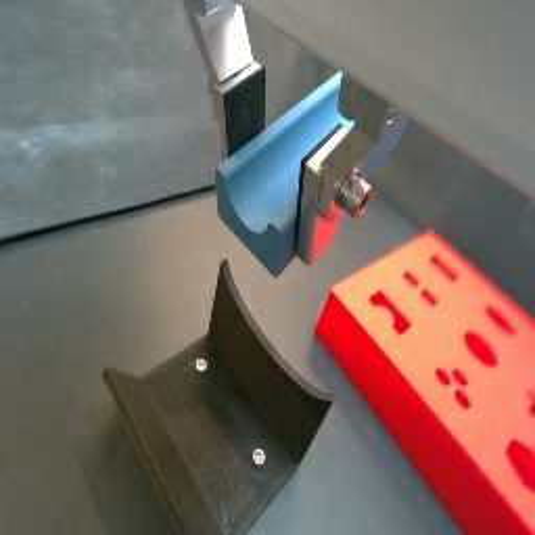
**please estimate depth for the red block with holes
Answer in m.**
0.313

